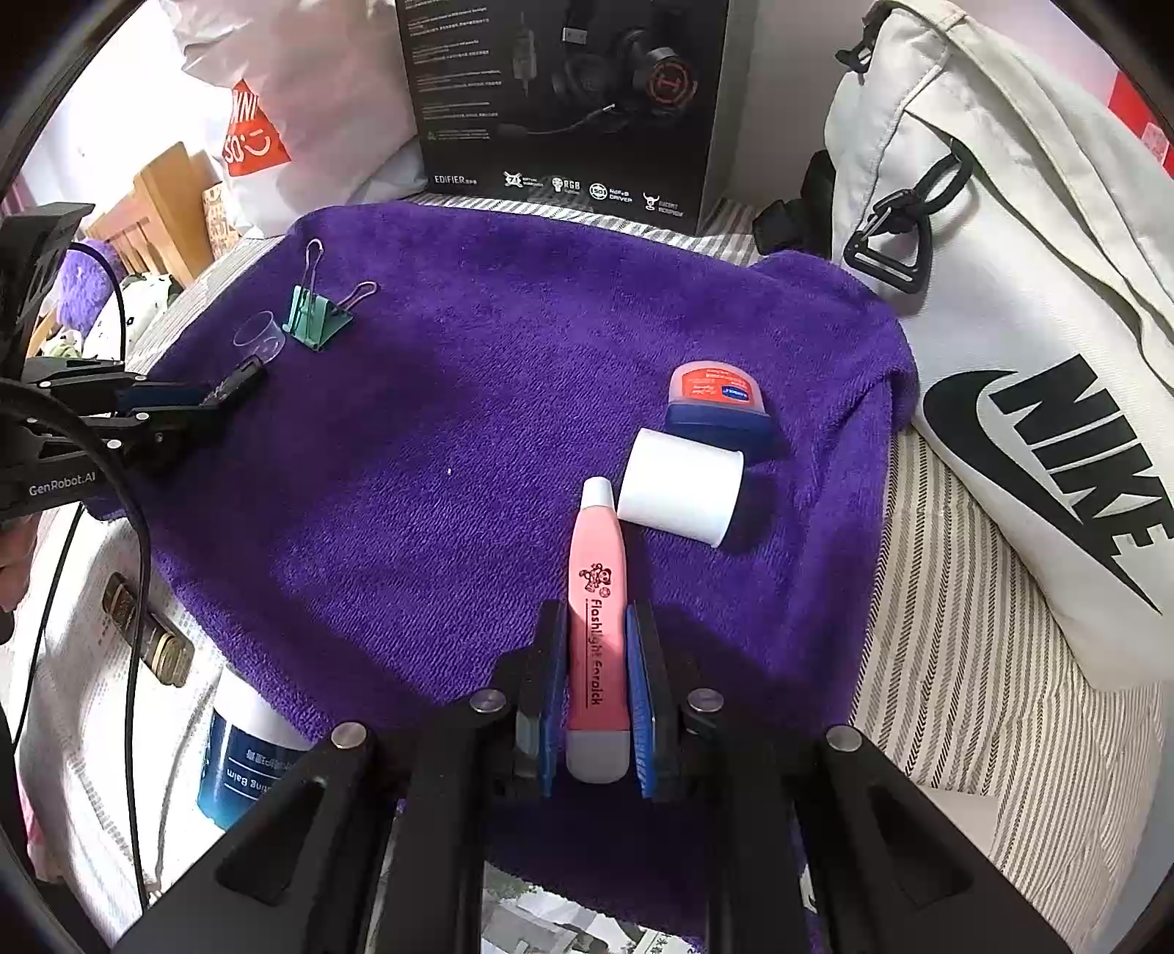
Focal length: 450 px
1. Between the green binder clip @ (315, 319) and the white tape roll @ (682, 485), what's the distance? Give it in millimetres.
It's about 189 mm.
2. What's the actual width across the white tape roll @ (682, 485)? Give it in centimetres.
roughly 3.1 cm
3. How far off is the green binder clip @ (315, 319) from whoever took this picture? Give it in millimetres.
Looks like 177 mm.
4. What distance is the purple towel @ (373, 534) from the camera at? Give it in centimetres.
Roughly 13.8 cm from the viewpoint.
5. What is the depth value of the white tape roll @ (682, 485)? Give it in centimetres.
11.9 cm from the camera.
